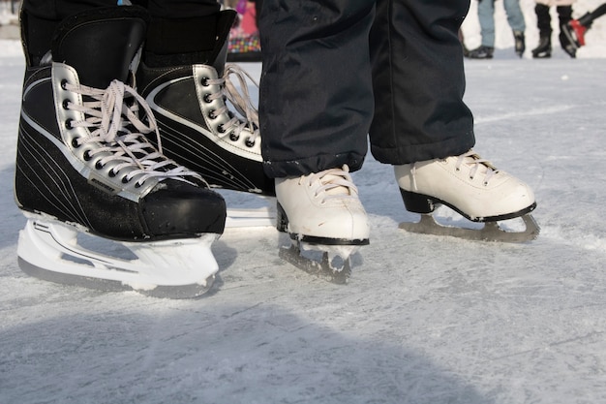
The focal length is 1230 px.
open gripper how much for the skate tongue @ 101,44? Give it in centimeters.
10.4 centimeters.
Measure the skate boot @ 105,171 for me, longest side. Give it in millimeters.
302 millimeters.
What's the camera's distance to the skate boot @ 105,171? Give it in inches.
50.8 inches.
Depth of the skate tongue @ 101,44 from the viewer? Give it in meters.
1.296 meters.
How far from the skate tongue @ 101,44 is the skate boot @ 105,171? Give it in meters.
0.135 meters.
